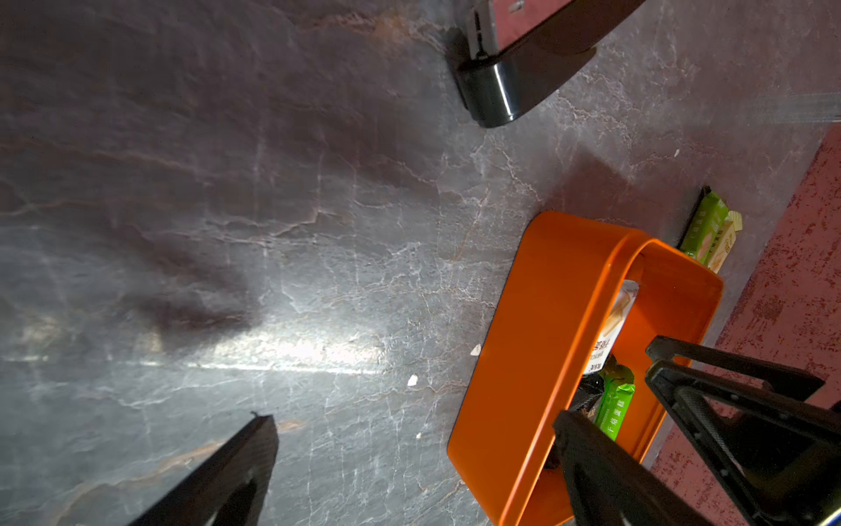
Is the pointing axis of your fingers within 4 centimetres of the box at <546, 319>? No.
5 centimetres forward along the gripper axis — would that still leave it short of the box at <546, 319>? Yes.
